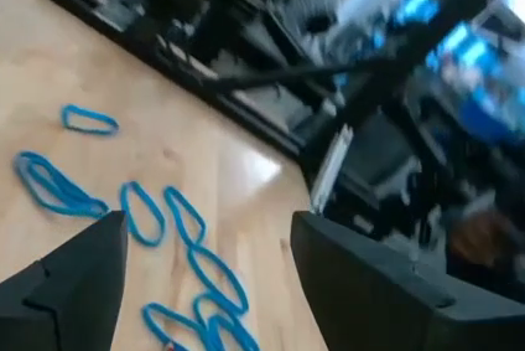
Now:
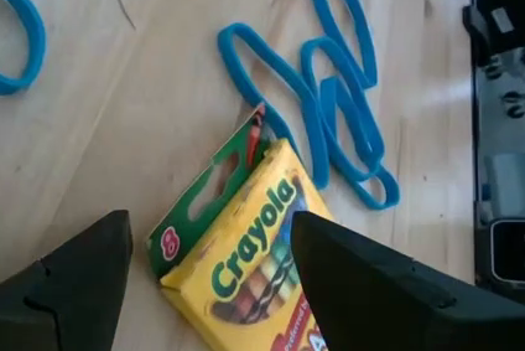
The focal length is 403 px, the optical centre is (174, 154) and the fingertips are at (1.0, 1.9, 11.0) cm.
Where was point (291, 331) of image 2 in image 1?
out of view
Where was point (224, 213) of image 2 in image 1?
out of view
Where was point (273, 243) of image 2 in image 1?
out of view
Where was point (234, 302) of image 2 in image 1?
out of view
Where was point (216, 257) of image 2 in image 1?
out of view
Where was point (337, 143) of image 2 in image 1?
out of view
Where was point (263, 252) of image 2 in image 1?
out of view
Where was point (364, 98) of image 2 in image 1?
[240, 321]
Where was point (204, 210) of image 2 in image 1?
out of view
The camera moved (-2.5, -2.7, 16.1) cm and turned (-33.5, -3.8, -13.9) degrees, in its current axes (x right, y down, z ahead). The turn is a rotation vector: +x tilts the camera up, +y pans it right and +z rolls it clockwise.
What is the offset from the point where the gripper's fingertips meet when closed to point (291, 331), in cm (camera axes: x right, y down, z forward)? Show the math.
Match in image 1: out of view, so can't triangulate
Depth ≈ 12.9 cm
Right of the camera = (x - centre x) · depth / focal length = (291 - 174) · 12.9 / 403 = 3.7 cm
Down from the camera = (y - centre y) · depth / focal length = (331 - 154) · 12.9 / 403 = 5.7 cm
From the fingertips = (right, down, depth) - fingertips = (3.7, 5.7, 12.9) - (1.0, 1.9, 11.0) = (2.7, 3.8, 1.9) cm
Between the fingers? no
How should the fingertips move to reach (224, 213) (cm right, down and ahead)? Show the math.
Match in image 1: out of view, so can't triangulate
Depth ≈ 12.5 cm
Right of the camera = (x - centre x) · depth / focal length = (224 - 174) · 12.5 / 403 = 1.6 cm
Down from the camera = (y - centre y) · depth / focal length = (213 - 154) · 12.5 / 403 = 1.8 cm
From the fingertips = (right, down, depth) - fingertips = (1.6, 1.8, 12.5) - (1.0, 1.9, 11.0) = (0.6, -0.1, 1.5) cm
Between the fingers? maybe
